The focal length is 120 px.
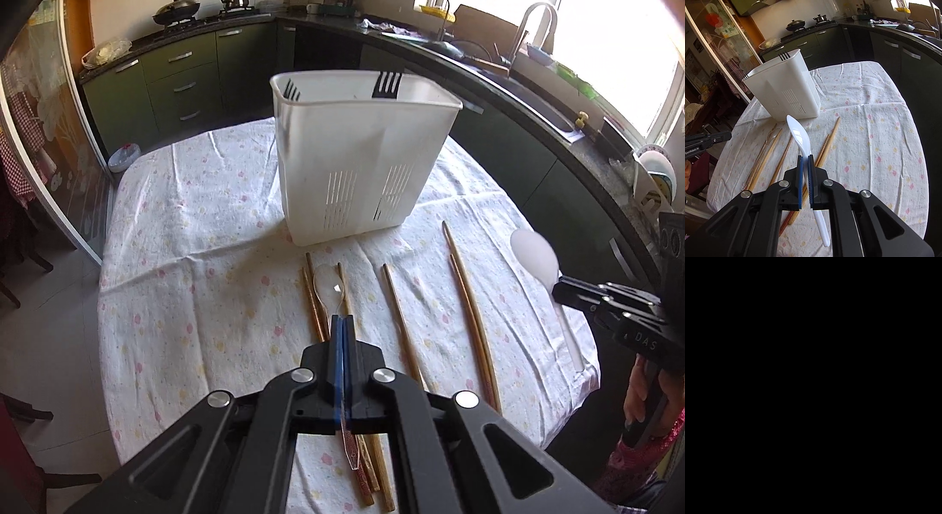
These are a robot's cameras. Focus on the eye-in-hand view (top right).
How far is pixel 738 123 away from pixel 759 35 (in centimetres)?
207.5

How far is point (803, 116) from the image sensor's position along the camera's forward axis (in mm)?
299

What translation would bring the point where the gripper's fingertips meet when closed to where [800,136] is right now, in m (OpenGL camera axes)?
(-0.005, 0.031, -0.001)

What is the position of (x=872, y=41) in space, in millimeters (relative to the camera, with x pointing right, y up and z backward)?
(473, 666, -675)

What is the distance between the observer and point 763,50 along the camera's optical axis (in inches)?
58.89

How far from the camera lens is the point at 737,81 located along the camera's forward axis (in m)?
1.135

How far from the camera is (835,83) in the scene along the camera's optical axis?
36.4cm

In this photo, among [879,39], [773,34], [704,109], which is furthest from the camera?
[773,34]

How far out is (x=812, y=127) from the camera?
0.898 feet

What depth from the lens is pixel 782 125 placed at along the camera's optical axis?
32.2 cm

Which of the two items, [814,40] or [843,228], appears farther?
[814,40]

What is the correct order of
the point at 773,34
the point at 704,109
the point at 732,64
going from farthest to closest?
the point at 773,34 > the point at 704,109 > the point at 732,64

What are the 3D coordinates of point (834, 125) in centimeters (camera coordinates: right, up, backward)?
(4.4, 0.8, -26.2)

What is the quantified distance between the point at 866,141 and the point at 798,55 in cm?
20.3

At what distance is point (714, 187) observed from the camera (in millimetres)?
261

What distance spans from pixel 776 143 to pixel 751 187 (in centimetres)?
12.4

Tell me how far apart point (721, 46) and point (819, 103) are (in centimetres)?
133.6

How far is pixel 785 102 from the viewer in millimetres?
267

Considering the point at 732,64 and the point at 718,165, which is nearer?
the point at 718,165

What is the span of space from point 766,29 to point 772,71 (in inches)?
89.74

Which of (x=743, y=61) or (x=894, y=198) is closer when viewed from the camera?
(x=894, y=198)

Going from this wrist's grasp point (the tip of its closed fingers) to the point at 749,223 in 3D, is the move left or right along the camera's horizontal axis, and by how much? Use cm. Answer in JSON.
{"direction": "left", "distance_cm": 2.4}

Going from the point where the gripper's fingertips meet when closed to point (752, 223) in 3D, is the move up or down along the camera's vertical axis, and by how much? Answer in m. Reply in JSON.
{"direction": "down", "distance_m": 0.017}

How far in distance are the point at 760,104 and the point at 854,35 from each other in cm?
124.2

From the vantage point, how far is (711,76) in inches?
69.43

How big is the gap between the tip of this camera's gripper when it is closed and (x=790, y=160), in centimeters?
12.3

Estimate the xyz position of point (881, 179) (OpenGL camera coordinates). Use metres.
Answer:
(0.111, -0.080, -0.160)
